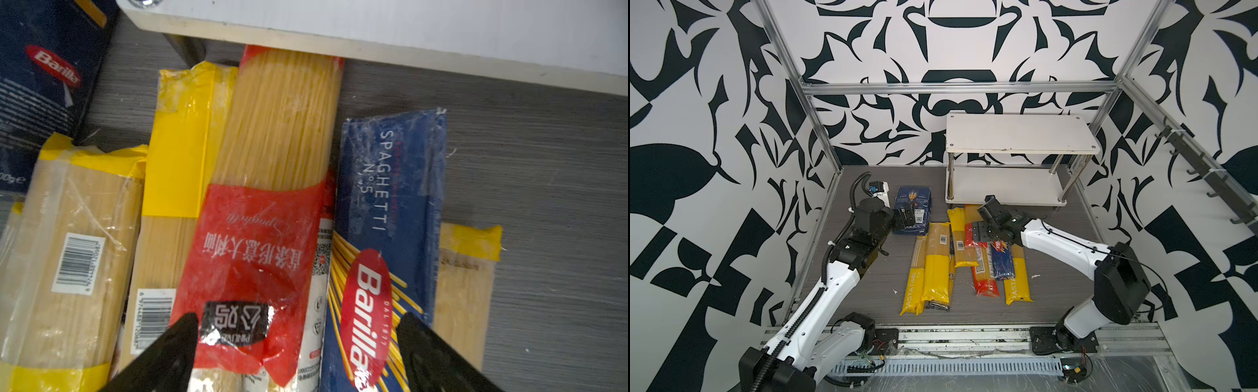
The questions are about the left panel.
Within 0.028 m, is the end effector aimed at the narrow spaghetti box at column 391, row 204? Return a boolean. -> false
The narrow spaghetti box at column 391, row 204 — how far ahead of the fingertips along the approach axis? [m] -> approximately 0.07 m
